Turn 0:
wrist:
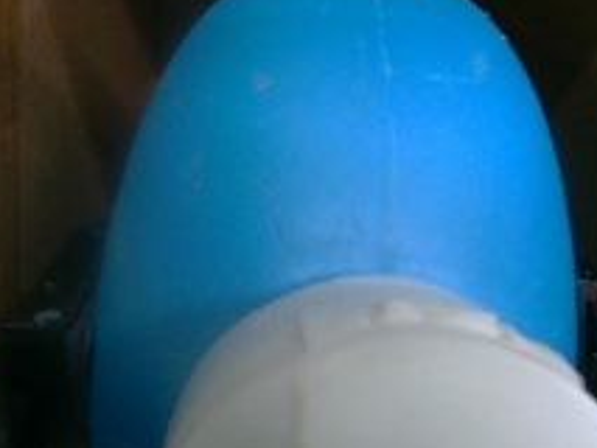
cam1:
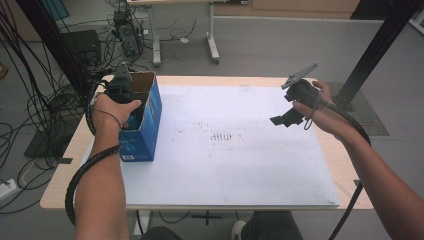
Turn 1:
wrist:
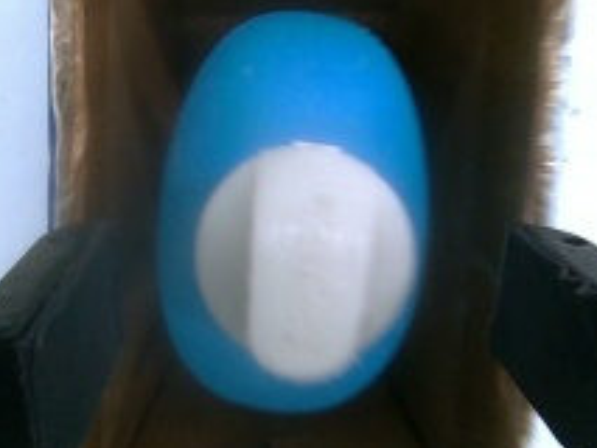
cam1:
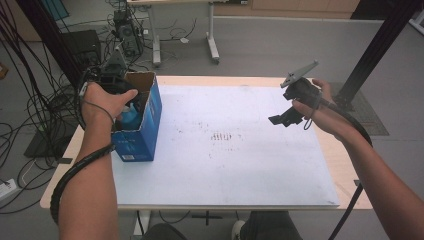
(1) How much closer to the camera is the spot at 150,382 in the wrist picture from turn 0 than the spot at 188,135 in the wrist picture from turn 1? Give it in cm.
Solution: 4.2 centimeters
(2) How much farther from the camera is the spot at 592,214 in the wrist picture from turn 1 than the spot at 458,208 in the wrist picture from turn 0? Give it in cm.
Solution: 22.0 centimeters
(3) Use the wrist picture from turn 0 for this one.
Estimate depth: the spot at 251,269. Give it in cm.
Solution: Approx. 7.0 centimeters
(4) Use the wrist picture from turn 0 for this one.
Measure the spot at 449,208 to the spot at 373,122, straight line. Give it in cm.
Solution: Approx. 1.4 centimeters
